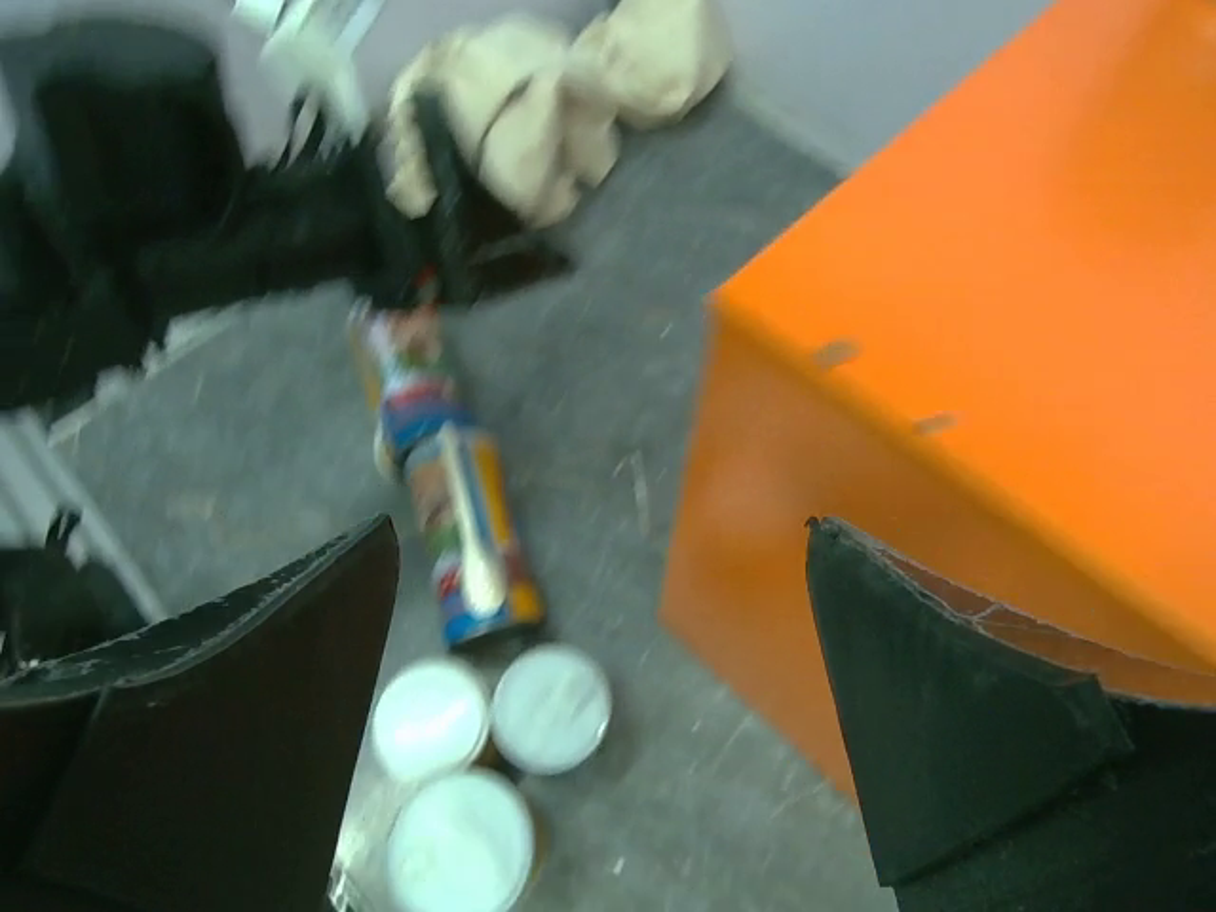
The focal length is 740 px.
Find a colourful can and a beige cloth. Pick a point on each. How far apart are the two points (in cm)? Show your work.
Colourful can: pixel (487, 589), depth ≈ 45.8 cm
Beige cloth: pixel (534, 94), depth ≈ 60.2 cm
Gap across the image ≈ 37.8 cm
Depth gap = 60.2 − 45.8 = 14.4 cm
Distance = √(gap across the image² + depth gap²) = √(37.8² + 14.4²) = 40.4 cm
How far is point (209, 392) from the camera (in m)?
0.615
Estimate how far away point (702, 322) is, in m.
0.642
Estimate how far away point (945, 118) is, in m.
0.239
